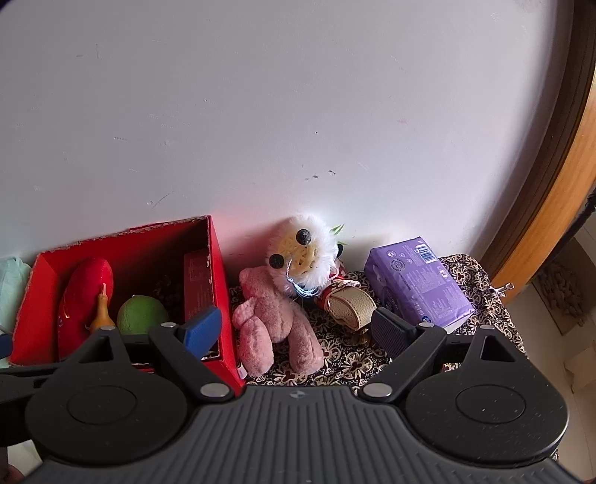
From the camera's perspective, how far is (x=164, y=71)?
0.194 m

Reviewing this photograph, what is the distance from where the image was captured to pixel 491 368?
5.7 centimetres

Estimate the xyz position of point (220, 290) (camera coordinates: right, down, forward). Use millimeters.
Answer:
(-84, 53, 291)

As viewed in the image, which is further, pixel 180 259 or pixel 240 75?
pixel 180 259

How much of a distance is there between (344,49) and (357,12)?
1.67 inches

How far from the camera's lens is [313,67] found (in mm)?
225

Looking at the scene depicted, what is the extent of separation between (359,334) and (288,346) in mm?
90

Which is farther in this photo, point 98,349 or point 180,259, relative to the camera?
point 180,259

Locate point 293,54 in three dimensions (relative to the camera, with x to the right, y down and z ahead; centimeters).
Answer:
(-0.4, -17.0, 21.1)

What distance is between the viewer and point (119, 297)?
1.154 feet

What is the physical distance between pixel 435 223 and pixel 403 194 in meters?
0.111

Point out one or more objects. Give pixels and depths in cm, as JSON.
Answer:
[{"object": "pink plush bear", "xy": [276, 328], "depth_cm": 30.5}]

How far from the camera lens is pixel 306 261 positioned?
1.066ft

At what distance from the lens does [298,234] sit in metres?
0.320

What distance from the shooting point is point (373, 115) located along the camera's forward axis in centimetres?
27.3

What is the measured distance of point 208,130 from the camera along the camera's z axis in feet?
0.815

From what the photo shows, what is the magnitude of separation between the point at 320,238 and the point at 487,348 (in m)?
0.260
